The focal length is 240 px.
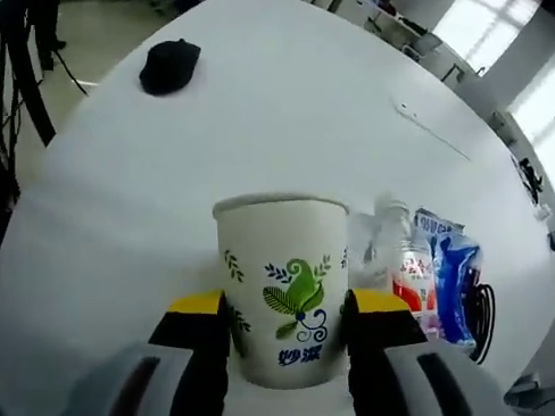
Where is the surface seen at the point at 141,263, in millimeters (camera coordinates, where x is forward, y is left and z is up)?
(143, 93, -40)

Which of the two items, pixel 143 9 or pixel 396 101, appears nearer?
pixel 396 101

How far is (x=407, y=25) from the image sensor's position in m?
2.168

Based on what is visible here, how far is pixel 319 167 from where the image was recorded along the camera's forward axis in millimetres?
239

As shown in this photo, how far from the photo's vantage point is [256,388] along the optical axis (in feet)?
0.428

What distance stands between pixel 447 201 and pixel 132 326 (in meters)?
0.417

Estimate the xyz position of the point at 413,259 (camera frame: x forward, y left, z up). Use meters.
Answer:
(0.157, -0.101, -0.041)

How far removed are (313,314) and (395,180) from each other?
0.249 m

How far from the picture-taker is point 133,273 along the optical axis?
13.8cm

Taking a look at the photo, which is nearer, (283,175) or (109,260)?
(109,260)

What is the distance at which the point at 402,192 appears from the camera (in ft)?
0.893

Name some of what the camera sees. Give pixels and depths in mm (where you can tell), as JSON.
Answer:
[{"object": "thin white strip", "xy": [431, 129], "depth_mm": 422}, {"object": "white paper cup", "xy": [282, 285], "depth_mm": 85}, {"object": "black cable coil", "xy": [482, 314]}, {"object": "blue packet", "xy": [456, 277], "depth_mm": 199}, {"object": "clear plastic bottle", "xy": [404, 263]}]

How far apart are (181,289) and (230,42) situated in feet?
1.148

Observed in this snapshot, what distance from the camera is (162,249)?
0.503 ft

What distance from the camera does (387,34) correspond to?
2438 mm

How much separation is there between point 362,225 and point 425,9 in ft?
17.478

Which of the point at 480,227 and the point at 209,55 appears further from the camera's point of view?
the point at 480,227

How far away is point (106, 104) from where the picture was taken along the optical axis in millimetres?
183
